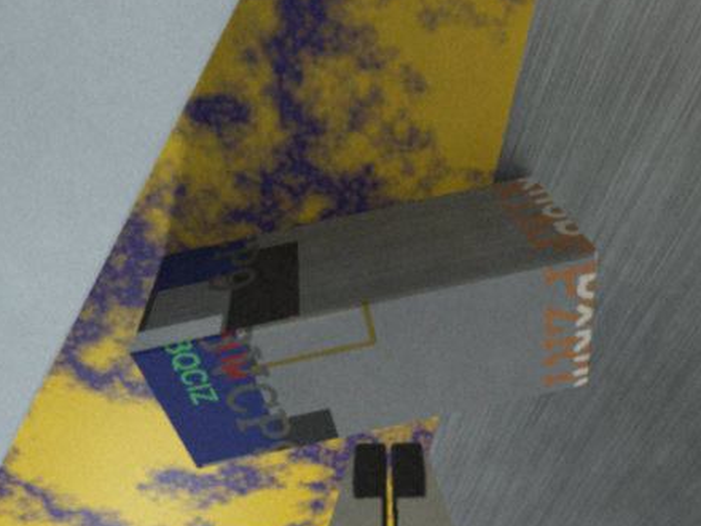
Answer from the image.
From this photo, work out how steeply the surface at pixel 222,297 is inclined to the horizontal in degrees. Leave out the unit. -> 90
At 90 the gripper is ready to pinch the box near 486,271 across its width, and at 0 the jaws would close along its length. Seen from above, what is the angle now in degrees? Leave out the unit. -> 8
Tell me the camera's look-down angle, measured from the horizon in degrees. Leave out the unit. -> 57
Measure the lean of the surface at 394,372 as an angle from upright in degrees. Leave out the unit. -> 90
